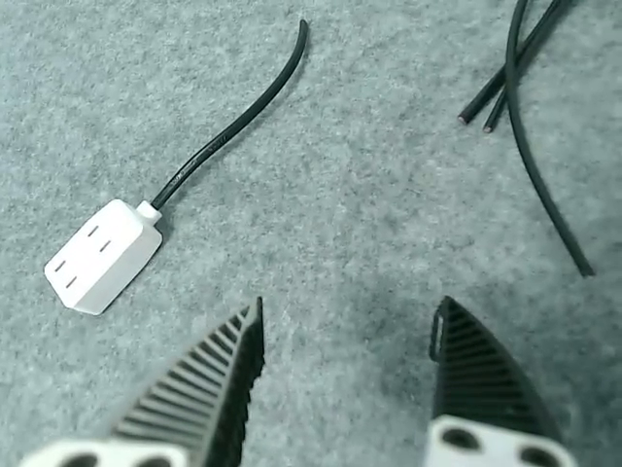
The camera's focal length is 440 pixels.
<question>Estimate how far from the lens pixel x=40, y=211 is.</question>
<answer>24.1 cm</answer>
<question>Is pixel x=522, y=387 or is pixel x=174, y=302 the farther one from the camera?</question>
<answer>pixel x=174, y=302</answer>
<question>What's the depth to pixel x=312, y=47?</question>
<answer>22.3 cm</answer>
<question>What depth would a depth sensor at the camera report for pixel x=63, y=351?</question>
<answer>20.4 cm</answer>
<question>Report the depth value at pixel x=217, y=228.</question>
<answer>20.2 cm</answer>
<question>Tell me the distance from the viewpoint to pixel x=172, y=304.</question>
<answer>19.5 cm</answer>
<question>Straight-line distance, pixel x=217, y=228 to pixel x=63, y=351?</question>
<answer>9.1 cm</answer>
